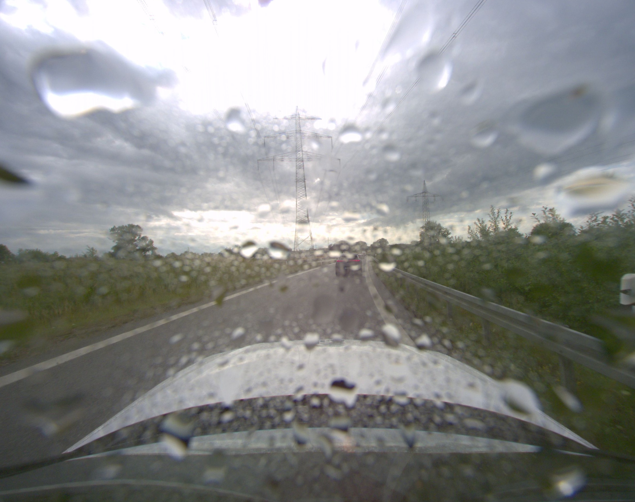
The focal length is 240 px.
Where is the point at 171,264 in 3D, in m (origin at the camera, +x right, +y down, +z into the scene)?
(-9.65, 0.95, 15.24)

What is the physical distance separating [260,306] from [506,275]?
7572 millimetres

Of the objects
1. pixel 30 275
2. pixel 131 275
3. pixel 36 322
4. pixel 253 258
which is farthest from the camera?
pixel 253 258

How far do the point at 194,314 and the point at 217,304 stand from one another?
4.02 ft

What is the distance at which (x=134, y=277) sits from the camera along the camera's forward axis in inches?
453

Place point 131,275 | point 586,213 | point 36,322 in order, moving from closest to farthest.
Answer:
point 586,213 < point 36,322 < point 131,275

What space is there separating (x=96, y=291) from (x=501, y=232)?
17417 millimetres

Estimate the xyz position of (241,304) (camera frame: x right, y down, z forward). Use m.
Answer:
(-2.37, 1.61, 7.02)

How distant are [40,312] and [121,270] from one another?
186 inches

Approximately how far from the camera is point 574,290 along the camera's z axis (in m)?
4.26

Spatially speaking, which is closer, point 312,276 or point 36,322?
point 36,322

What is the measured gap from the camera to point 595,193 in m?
3.76

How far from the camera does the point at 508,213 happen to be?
10241mm

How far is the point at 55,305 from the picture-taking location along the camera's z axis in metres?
7.45

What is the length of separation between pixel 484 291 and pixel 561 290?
9.90 feet

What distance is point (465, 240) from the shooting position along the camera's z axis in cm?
1208

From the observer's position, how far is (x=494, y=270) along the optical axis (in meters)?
7.39

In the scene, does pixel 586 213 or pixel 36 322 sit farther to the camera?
pixel 36 322

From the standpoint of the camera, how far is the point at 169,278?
42.4 ft

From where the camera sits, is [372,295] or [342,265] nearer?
[372,295]

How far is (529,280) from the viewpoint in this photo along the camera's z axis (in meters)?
5.71

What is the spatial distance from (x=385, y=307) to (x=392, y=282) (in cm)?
395

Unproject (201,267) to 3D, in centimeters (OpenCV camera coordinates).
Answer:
(-857, 127, 1696)
